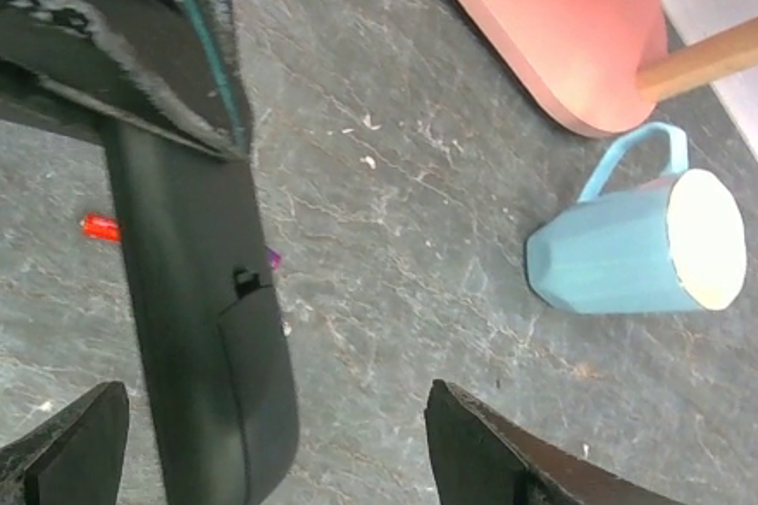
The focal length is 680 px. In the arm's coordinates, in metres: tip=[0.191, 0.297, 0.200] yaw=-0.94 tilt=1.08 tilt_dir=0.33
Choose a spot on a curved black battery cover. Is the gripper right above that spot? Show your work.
Curved black battery cover: pixel (216, 366)
Going straight down, the gripper lands at: (246, 399)
Gap right in the image ≈ -0.009 m
Gap up in the image ≈ 0.008 m
Image right, in the arm's axes = (cos(yaw), sin(yaw)) = (cos(-0.94), sin(-0.94)) = (0.590, -0.808)
Image up, in the arm's axes = (-sin(yaw), cos(yaw)) = (0.808, 0.590)
Move = gap right × image right + gap up × image up = -0.009 × (0.590, -0.808) + 0.008 × (0.808, 0.590) = (0.001, 0.012) m
Goal = tip + move = (0.191, 0.297) + (0.001, 0.012) = (0.192, 0.309) m
Distance to move = √(0.001² + 0.012²) = 0.012 m
Lined up (within 0.02 m)? 0.012 < 0.02, so yes
